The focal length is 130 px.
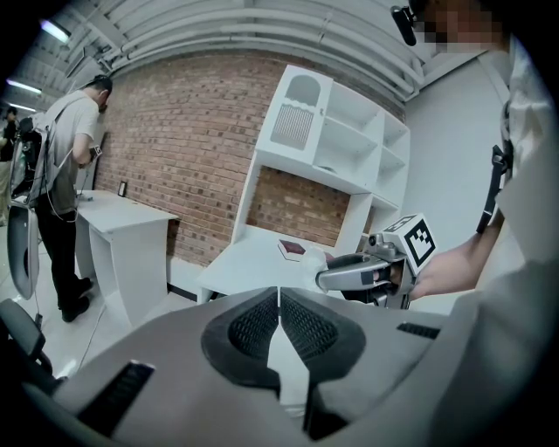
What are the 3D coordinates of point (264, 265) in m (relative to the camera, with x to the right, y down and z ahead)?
(-0.064, 0.186, 0.559)

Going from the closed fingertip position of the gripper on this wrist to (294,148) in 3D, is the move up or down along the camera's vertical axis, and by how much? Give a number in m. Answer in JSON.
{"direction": "up", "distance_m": 0.428}

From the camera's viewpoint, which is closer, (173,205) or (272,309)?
(272,309)

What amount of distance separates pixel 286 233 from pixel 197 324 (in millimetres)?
949

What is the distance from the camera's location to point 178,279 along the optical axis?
97.9 cm

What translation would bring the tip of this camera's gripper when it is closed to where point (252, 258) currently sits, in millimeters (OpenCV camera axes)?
(-127, 109, 477)

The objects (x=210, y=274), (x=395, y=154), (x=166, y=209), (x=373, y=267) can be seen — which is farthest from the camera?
(x=166, y=209)

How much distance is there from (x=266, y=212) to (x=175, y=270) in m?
0.966

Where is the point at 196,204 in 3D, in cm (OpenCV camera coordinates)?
(-63.7, -14.4, 91.9)

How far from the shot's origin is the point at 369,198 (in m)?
0.693

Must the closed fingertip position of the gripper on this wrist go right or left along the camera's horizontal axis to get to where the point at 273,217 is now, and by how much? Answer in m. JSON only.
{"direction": "left", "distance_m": 0.045}

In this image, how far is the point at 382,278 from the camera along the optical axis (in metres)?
0.151

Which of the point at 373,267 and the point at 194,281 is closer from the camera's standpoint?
the point at 373,267

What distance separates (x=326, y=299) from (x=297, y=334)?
3.4 centimetres

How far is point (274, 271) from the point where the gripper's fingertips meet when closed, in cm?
45.6

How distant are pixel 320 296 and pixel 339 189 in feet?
3.090

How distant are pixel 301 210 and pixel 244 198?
0.482m

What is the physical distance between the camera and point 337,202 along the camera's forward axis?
0.992m

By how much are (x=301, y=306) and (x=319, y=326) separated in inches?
0.71

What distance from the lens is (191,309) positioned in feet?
0.212

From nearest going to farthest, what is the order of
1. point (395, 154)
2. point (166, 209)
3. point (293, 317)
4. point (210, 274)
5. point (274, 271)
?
point (293, 317) → point (210, 274) → point (274, 271) → point (395, 154) → point (166, 209)

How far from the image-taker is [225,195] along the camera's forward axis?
3.043 feet

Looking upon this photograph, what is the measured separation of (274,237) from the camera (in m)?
0.930

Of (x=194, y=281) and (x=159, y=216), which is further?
(x=194, y=281)

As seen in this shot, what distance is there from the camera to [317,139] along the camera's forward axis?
1.976ft

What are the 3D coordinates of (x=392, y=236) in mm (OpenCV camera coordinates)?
(168, 19, 160)

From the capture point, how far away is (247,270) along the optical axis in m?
0.479
